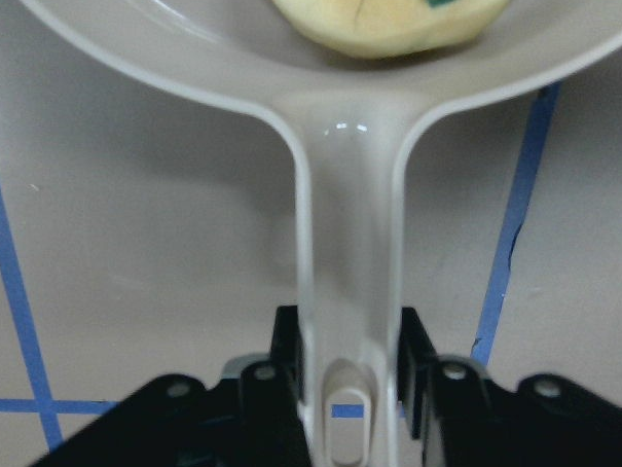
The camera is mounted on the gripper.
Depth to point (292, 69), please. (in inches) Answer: 6.9 inches.
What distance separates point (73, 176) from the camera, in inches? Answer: 8.3 inches.
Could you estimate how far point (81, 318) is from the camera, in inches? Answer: 9.3 inches.
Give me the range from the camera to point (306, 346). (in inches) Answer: 5.9 inches.
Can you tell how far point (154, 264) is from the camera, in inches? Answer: 9.0 inches.
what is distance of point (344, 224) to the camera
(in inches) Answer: 6.4 inches.
